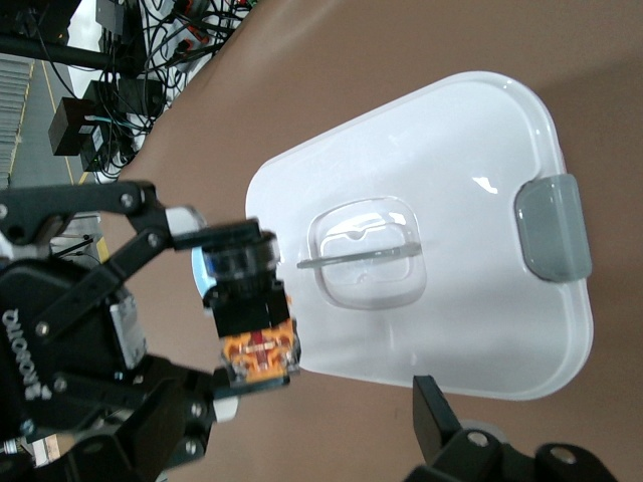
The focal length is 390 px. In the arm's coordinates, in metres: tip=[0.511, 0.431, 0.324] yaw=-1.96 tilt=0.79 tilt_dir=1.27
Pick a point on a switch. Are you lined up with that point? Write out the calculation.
Switch: at (251, 300)
Where the gripper would land if lowered vertically: (473, 292)
Gap right in the image ≈ -0.040 m
Gap up in the image ≈ 0.026 m, after correcting for the viewing angle (in raw pixels, the point is below the landing spot)
Image right, in the arm's axes = (cos(yaw), sin(yaw)) = (cos(-1.96), sin(-1.96)) = (-0.379, -0.925)
Image up, in the arm's axes = (-sin(yaw), cos(yaw)) = (0.925, -0.379)
Move = gap right * image right + gap up * image up = -0.040 * (-0.379, -0.925) + 0.026 * (0.925, -0.379) = (0.039, 0.027) m
Target = tip + move = (0.511, 0.431) + (0.039, 0.027) = (0.550, 0.458) m
Length of the move = sqrt(0.039^2 + 0.027^2) = 0.047 m
Lined up (within 0.02 m)? 0.047 >= 0.02, so no
